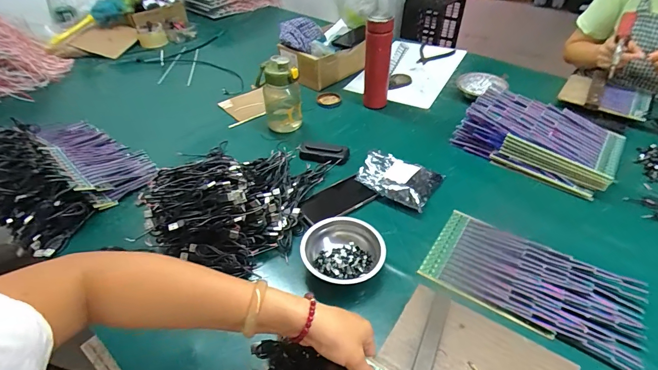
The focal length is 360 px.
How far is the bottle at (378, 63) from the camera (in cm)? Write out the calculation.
Opposite edges: (380, 20), (376, 109)
Real span ≈ 22.3 cm
Span in pixels = √((380 − 376)² + (109 − 20)²) = 89 px
Distance = focal length × real span ÷ span in pixels = 360 × 22.3 ÷ 89 = 90.2 cm
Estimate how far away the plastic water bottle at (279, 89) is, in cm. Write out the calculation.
Opposite edges: (276, 55), (282, 133)
Real span ≈ 19.0 cm
Span in pixels = √((282 − 276)² + (133 − 55)²) = 78 px
Distance = focal length × real span ÷ span in pixels = 360 × 19.0 ÷ 78 = 87.7 cm
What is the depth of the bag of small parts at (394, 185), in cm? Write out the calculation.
Opposite edges: (363, 164), (432, 194)
Real span ≈ 15.1 cm
Span in pixels = √((432 − 363)² + (194 − 164)²) = 75 px
Distance = focal length × real span ÷ span in pixels = 360 × 15.1 ÷ 75 = 72.5 cm
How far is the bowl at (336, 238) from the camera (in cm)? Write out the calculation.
Opposite edges: (299, 250), (386, 250)
Real span ≈ 13.9 cm
Span in pixels = 386 − 299 = 87 px
Distance = focal length × real span ÷ span in pixels = 360 × 13.9 ÷ 87 = 57.5 cm
